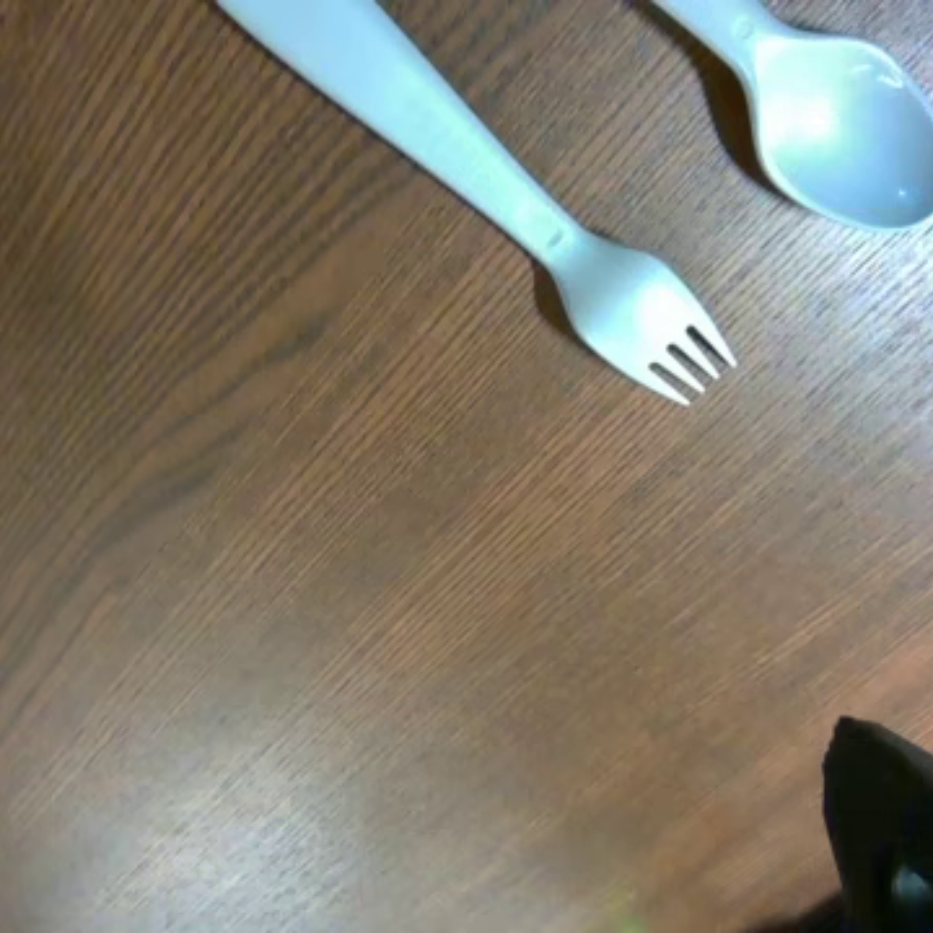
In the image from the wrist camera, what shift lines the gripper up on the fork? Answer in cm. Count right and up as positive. [+6.3, +1.8]
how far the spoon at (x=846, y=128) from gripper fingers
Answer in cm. 17.6
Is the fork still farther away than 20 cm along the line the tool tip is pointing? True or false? false
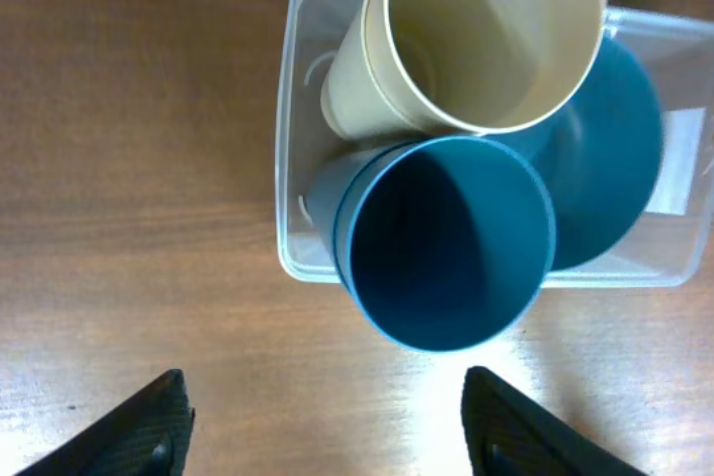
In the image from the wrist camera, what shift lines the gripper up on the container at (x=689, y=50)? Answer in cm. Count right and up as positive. [+25.9, +5.9]
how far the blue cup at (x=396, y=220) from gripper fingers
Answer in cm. 25.5
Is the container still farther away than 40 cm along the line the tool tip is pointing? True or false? false
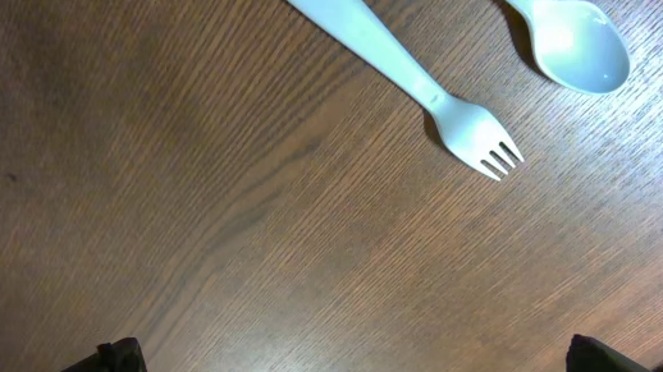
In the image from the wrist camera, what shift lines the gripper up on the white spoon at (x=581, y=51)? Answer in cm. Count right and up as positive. [+10.6, +5.9]
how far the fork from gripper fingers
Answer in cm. 14.4
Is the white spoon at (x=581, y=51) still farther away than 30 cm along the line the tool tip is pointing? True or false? false
